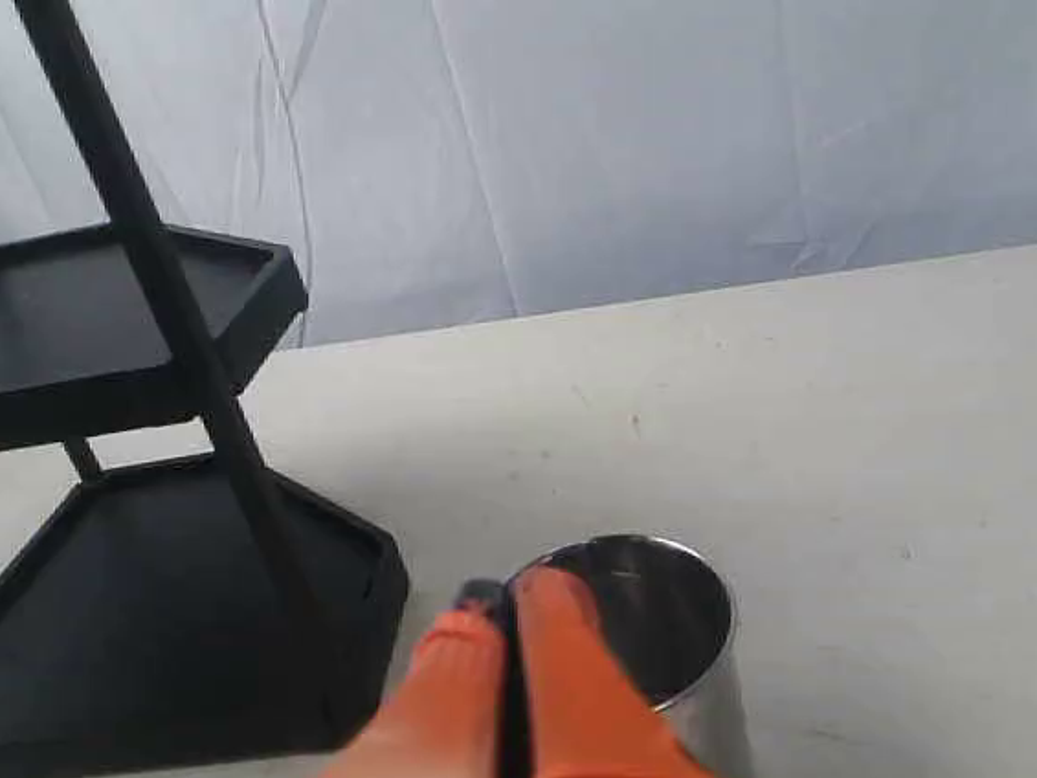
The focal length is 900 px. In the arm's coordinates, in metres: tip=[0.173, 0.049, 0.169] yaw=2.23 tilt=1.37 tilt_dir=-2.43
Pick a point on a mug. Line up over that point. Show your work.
Mug: at (680, 626)
Going straight down, the gripper lands: below the image
Error right in the image ≈ 0.019 m
Error up in the image ≈ 0.139 m
Image right, in the arm's axes = (cos(yaw), sin(yaw)) = (cos(2.23), sin(2.23)) = (-0.612, 0.790)
Image up, in the arm's axes = (-sin(yaw), cos(yaw)) = (-0.790, -0.612)
Move = error right × image right + error up × image up = 0.019 × (-0.612, 0.790) + 0.139 × (-0.790, -0.612) = (-0.121, -0.070) m
Target = tip + move = (0.173, 0.049) + (-0.121, -0.070) = (0.052, -0.021) m
Length of the move = √((-0.121)² + (-0.070)²) = 0.140 m
Already lined up (within 0.02 m)? 0.140 ≥ 0.02, so no
